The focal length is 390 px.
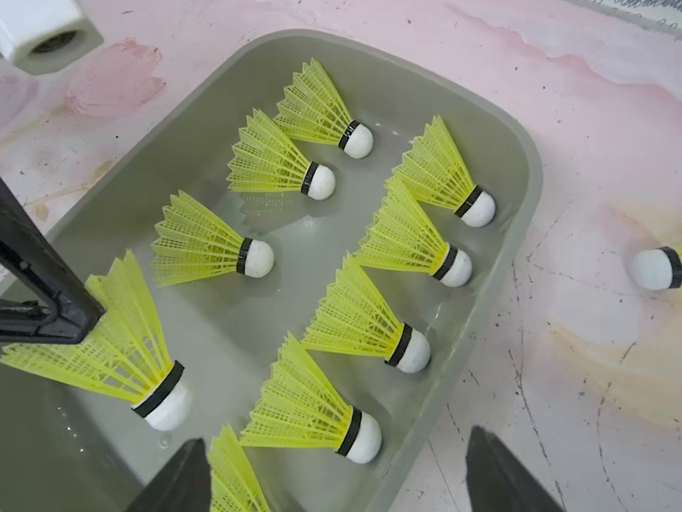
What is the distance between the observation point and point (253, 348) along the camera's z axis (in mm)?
277

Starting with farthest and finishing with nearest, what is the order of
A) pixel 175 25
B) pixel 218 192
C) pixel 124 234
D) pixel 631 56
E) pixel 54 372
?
pixel 175 25
pixel 631 56
pixel 218 192
pixel 124 234
pixel 54 372

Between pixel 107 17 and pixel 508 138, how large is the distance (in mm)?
469

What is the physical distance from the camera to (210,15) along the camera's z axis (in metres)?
0.431

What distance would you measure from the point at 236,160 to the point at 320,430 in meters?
0.179

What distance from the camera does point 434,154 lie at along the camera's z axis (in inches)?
10.68

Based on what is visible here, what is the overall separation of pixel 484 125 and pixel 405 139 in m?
0.074

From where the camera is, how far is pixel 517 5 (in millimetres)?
398

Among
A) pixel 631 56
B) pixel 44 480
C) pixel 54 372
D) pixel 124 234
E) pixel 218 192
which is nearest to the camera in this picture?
pixel 54 372

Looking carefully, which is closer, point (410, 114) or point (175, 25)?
point (410, 114)

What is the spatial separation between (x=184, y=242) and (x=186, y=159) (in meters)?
0.083

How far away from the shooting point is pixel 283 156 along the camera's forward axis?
29.2 centimetres

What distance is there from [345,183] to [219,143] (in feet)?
0.370

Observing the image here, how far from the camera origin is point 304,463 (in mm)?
246

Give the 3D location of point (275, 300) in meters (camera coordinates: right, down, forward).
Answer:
(-0.048, 0.030, 0.290)

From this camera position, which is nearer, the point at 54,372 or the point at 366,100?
the point at 54,372

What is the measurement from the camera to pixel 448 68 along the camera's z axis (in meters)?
0.371

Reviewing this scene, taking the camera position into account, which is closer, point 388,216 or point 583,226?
point 388,216

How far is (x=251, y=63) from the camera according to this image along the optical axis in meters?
0.317

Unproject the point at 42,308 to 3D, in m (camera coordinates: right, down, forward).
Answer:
(-0.118, 0.019, 0.154)

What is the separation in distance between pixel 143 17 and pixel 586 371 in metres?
0.540

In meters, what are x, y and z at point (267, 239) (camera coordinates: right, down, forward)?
(-0.058, -0.013, 0.310)

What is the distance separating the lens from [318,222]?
12.29 inches
